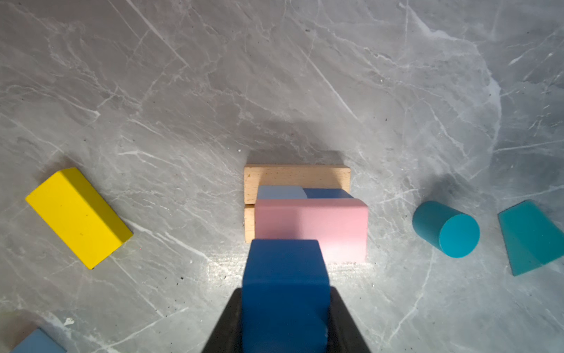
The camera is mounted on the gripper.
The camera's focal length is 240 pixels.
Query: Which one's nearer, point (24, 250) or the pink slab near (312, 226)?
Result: pink slab near (312, 226)
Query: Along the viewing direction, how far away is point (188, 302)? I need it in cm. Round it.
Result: 19
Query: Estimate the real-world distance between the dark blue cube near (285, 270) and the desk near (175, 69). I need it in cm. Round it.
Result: 15
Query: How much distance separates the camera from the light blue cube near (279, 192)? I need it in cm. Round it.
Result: 15
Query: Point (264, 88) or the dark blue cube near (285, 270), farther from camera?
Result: point (264, 88)
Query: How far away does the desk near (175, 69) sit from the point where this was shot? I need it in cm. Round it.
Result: 16
